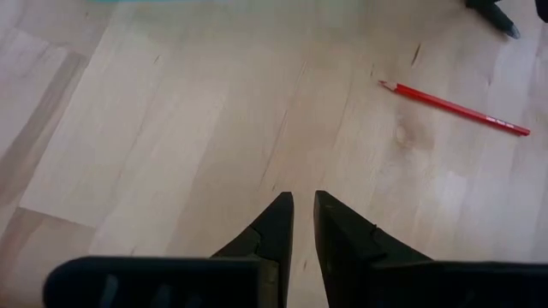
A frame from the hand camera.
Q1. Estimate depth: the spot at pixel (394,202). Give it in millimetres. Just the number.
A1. 244

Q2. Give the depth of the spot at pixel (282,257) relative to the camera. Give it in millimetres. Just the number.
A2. 63

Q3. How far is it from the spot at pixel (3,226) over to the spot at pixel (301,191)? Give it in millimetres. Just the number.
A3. 203

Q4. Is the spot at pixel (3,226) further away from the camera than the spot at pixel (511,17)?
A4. no

